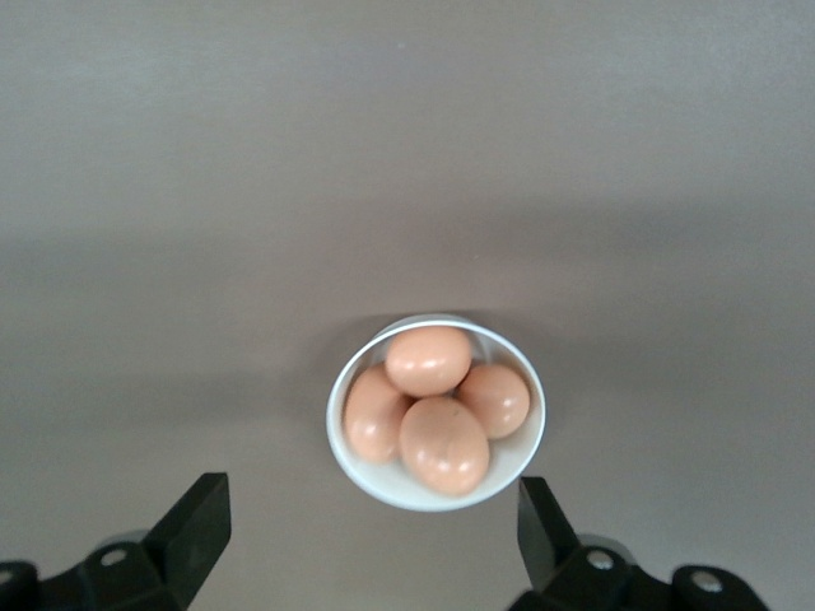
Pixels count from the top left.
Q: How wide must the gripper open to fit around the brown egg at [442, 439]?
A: around 4.5 cm
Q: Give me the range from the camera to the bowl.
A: around 28.8 cm
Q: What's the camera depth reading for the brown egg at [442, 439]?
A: around 24.3 cm
